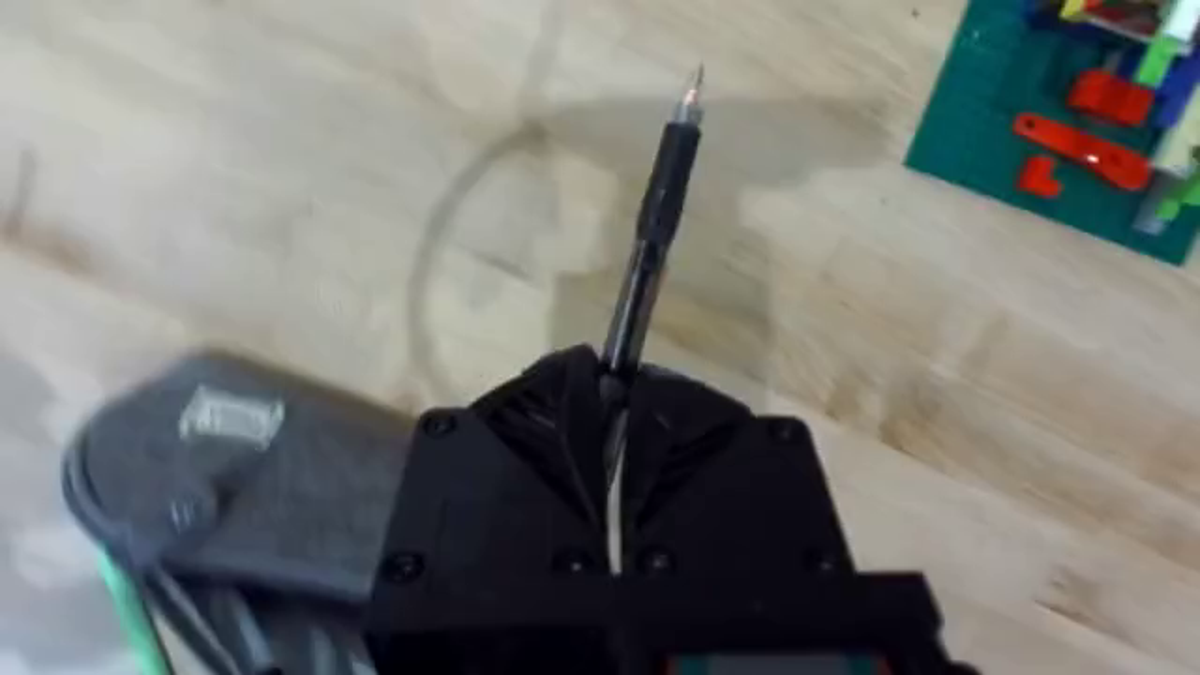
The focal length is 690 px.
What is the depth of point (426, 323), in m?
0.337
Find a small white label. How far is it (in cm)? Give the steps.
Location: (227, 415)
Endpoints: (182, 411), (280, 424)
Size in the image = √((280 − 182)² + (424 − 411)²) = 99 px
Physical size ≈ 4.1 cm
Distance from the camera = focal length × physical size ÷ size in the image = 690 × 4.1 ÷ 99 = 28.6 cm
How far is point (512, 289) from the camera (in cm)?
33.6
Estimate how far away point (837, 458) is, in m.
0.366
